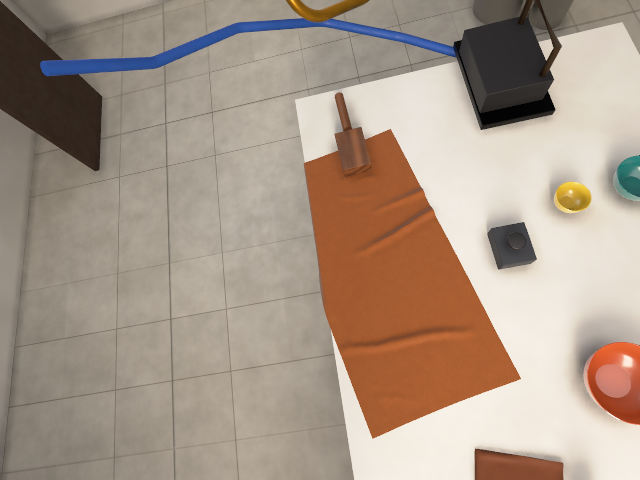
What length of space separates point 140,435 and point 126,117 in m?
1.840

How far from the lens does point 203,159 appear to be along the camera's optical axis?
2.254 m

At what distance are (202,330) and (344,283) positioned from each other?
1.087 m

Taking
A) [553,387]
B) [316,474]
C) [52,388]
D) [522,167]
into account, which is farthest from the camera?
[52,388]

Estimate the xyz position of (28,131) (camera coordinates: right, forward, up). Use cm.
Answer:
(-185.3, 246.6, 69.0)

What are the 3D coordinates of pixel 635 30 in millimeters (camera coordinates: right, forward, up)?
(1672, 2056, 1110)

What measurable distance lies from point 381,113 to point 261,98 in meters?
1.230

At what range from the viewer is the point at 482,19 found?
2.207 meters

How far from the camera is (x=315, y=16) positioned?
3.931ft

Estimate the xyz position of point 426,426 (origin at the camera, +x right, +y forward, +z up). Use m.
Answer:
(0.276, 1.005, -0.483)

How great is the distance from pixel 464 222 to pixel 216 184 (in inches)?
58.09

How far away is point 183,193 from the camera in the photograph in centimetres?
220.7

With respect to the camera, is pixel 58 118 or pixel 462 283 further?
pixel 58 118

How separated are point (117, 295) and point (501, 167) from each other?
194.2cm

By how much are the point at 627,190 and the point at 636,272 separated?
23.5 cm

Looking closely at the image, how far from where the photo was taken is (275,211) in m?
2.080

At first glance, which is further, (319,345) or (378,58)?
(378,58)

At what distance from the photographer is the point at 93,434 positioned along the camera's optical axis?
6.170 feet

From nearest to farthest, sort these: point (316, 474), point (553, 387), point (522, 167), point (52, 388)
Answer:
point (553, 387) → point (522, 167) → point (316, 474) → point (52, 388)

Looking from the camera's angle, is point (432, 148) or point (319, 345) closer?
point (432, 148)

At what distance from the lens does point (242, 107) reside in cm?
232.0

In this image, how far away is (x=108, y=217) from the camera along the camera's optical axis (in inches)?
88.19

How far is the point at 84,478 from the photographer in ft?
5.990
